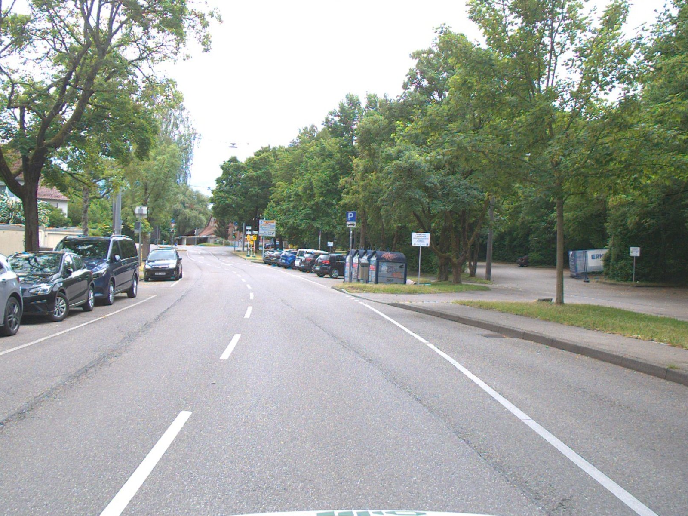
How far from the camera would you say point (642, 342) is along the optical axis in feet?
37.7

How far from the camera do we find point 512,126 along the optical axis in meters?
18.7

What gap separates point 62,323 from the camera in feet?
48.5

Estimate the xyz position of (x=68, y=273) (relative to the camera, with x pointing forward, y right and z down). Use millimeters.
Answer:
(15506, -6187, 325)

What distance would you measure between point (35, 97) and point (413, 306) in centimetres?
1367

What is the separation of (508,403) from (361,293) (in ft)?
57.6

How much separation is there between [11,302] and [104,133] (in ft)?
30.0

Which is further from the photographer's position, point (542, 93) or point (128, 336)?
point (542, 93)

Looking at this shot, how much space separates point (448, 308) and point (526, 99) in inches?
242

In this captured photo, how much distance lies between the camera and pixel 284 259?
2274 inches

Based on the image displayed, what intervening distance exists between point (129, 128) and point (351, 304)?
930 cm

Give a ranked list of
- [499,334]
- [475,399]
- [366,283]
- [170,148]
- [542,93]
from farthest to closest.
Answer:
[170,148], [366,283], [542,93], [499,334], [475,399]

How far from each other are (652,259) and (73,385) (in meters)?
40.3

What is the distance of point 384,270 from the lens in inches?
1229

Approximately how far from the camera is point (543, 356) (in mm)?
10673

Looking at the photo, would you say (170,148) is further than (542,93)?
Yes

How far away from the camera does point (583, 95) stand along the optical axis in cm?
1988

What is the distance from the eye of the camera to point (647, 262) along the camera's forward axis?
4196 cm

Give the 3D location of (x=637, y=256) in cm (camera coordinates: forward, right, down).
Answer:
(4208, 1767, -6)

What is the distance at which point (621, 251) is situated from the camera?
4326 cm

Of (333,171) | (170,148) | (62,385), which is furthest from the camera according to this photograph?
(170,148)

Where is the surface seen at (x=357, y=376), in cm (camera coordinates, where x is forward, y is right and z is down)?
(880, 17, 143)

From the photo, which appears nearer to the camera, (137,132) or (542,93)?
(542,93)
